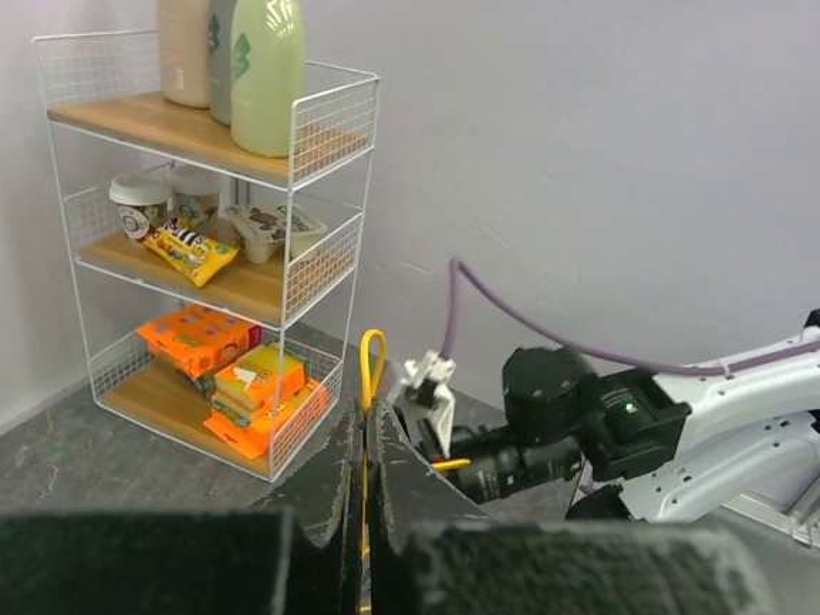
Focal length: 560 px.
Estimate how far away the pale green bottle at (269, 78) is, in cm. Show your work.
Actual span ≈ 6.6 cm
Edge pixels: (232, 78), (303, 78)
Span in pixels = 303 − 232 = 71 px
Distance from the camera = focal length × actual span ÷ span in pixels = 560 × 6.6 ÷ 71 = 52.1 cm
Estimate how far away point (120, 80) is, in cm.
73.9
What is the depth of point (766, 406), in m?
0.472
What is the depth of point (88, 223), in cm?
75.7
